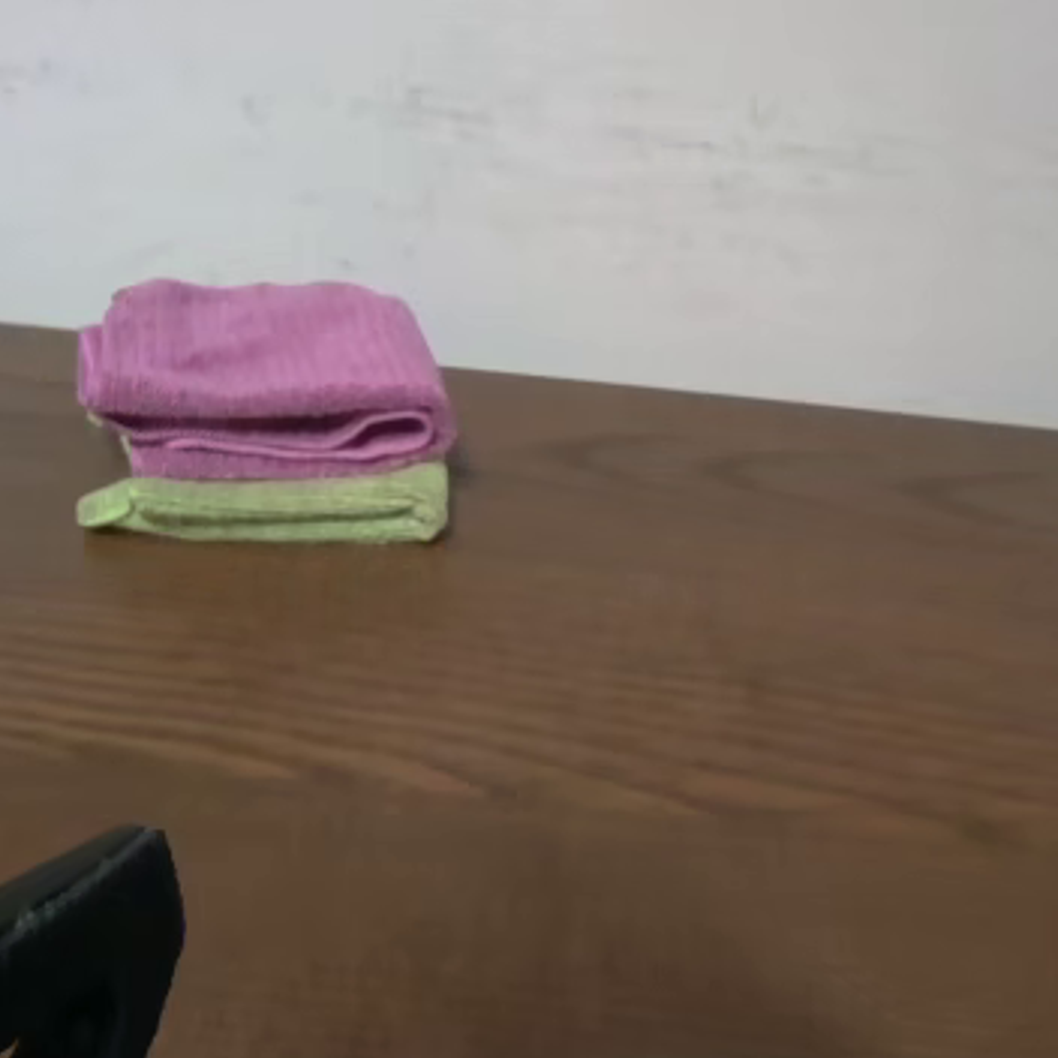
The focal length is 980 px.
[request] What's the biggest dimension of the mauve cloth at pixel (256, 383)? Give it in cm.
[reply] It's about 14.8 centimetres long.
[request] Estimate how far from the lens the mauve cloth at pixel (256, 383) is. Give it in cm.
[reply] About 41.9 centimetres.
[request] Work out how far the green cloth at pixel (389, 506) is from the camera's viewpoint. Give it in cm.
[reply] That's 43.3 centimetres.
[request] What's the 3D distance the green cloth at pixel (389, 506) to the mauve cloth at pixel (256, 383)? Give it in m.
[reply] Around 0.077 metres.
